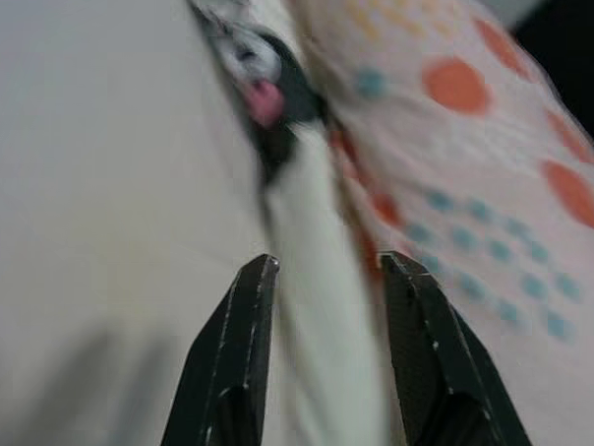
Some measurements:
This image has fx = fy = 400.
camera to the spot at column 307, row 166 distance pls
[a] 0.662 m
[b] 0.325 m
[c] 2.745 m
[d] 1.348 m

[b] 0.325 m

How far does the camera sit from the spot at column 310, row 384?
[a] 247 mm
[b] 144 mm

[a] 247 mm

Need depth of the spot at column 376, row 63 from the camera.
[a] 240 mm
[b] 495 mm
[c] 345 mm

[c] 345 mm

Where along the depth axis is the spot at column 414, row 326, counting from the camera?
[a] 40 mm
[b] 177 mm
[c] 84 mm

[c] 84 mm

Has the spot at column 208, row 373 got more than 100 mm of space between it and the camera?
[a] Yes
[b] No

[b] No

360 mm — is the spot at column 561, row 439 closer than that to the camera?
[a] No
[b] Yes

[b] Yes

